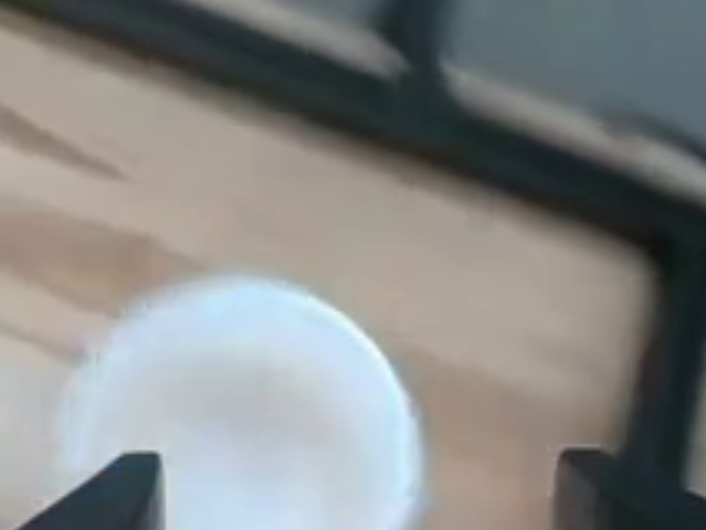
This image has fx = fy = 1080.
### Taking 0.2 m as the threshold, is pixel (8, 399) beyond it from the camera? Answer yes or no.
yes

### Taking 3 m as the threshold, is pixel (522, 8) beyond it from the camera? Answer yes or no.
no

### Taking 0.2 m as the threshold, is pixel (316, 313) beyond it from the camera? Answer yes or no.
yes

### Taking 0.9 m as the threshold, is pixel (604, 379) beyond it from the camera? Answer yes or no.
no

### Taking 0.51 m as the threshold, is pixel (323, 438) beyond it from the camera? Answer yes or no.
no

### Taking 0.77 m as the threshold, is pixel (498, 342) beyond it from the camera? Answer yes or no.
no

